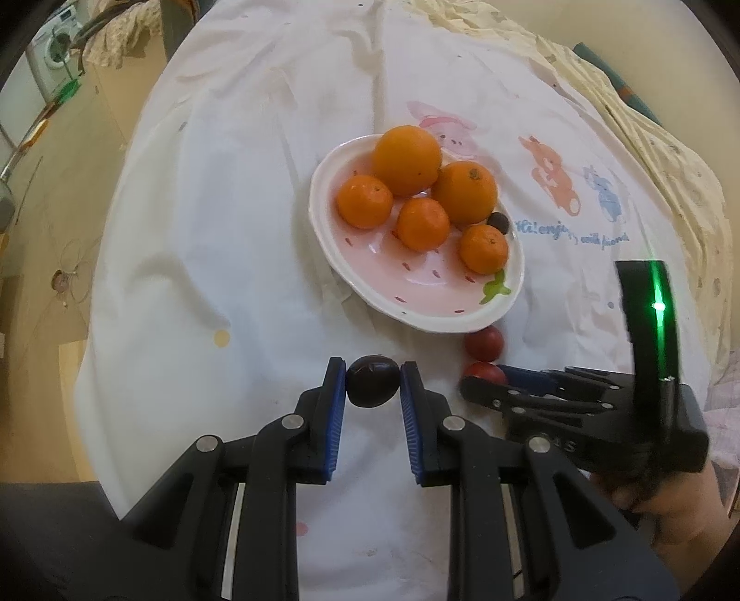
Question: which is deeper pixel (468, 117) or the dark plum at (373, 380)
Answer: Pixel (468, 117)

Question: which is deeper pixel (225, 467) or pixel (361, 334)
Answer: Pixel (361, 334)

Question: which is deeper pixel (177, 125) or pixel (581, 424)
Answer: Pixel (177, 125)

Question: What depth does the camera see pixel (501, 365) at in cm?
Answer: 21.4 cm

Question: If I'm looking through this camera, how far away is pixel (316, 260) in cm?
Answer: 19.6 cm

